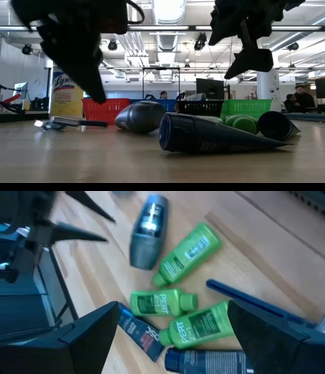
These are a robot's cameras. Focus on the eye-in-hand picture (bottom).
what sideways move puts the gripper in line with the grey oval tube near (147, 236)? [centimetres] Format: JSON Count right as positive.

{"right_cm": -3.0}

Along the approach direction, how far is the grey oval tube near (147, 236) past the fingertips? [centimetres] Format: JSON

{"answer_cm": 13.4}

